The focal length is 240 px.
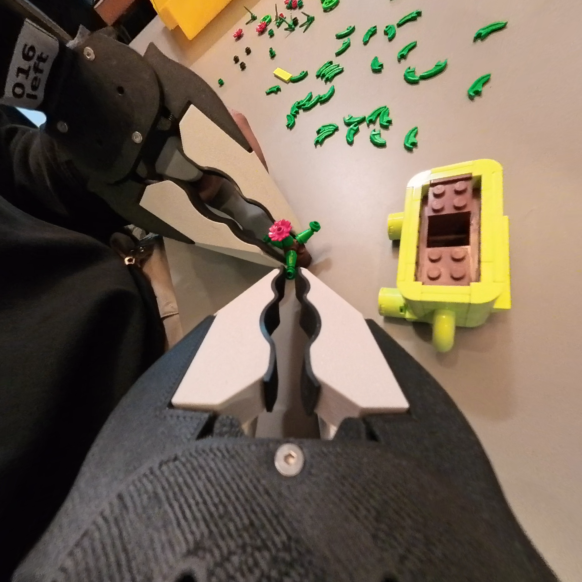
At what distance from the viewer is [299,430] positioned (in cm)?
14.0

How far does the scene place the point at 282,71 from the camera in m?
0.265

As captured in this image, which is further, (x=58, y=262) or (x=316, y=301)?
(x=58, y=262)

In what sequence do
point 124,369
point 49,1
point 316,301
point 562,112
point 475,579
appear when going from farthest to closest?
point 49,1
point 124,369
point 562,112
point 316,301
point 475,579

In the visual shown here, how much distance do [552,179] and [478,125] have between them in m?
0.057

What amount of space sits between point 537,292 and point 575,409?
50mm

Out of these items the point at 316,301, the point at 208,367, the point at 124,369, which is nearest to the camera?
the point at 208,367

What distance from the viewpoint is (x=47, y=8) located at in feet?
1.893

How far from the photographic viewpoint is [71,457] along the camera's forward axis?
0.164 m

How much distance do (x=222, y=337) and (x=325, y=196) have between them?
14.6 centimetres

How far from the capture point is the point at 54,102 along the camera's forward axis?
0.442ft

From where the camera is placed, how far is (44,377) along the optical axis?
0.532 feet

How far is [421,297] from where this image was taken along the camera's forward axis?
9.8 centimetres

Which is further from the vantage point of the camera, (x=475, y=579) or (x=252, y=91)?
(x=252, y=91)

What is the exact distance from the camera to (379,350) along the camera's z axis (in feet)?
0.262

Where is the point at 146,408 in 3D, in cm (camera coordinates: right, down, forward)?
(-3.7, 3.0, 6.3)

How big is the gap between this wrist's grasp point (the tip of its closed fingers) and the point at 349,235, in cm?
5.0

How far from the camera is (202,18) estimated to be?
402mm

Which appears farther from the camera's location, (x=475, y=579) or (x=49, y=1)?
(x=49, y=1)

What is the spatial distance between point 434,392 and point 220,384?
2.34 inches

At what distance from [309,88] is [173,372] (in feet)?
0.938

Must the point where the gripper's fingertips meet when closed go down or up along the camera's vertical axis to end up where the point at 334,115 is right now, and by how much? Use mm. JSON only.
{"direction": "up", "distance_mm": 140}

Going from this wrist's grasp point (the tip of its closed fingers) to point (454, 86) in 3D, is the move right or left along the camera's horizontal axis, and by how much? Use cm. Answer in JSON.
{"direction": "right", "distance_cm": 11.6}

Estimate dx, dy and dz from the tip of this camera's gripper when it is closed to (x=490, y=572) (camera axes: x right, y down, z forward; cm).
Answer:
(3.0, 5.7, -11.5)

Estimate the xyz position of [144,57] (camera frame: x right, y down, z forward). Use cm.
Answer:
(-7.8, -12.5, 13.1)

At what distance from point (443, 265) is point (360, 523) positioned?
9.2 cm

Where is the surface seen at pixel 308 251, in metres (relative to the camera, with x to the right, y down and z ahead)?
(0.013, -0.029, 0.178)
